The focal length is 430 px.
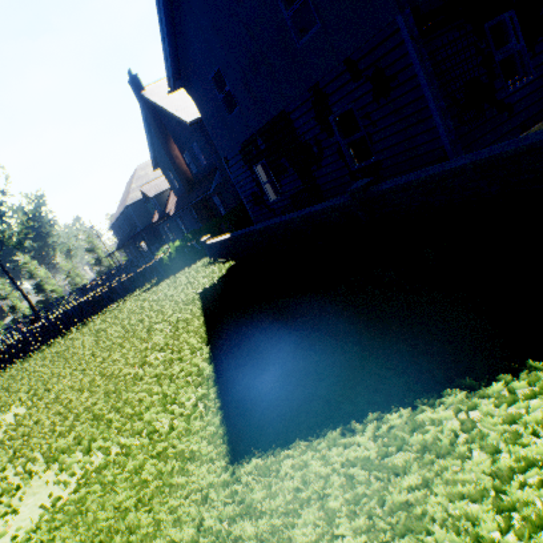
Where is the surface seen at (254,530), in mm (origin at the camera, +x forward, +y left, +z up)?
(2751, 116, -1778)

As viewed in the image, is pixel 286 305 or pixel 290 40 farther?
pixel 290 40

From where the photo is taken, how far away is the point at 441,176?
745 cm

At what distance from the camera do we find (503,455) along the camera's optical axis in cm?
264

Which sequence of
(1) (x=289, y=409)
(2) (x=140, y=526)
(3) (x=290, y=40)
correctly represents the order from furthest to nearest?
(3) (x=290, y=40) > (1) (x=289, y=409) > (2) (x=140, y=526)

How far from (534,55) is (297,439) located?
11676 millimetres

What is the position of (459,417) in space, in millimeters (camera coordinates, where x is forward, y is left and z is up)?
(3009, -1264, -1012)

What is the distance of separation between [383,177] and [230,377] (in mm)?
8358

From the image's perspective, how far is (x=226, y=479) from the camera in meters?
3.47

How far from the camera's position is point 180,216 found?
124 feet

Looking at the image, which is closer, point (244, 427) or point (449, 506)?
point (449, 506)

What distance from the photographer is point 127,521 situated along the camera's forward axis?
3476 millimetres

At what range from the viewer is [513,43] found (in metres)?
11.6

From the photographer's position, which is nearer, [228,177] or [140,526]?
[140,526]

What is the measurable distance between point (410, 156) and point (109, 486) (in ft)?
32.5

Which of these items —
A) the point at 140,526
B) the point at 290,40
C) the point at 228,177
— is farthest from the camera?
the point at 228,177

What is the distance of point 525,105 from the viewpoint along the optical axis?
11254 mm

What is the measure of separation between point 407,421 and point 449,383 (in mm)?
552

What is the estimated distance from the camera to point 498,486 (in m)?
2.39

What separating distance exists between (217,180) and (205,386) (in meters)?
23.3

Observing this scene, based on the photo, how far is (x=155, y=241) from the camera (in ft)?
174

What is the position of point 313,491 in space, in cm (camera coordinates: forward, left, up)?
(289, -29, -155)

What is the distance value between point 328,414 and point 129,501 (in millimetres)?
2047
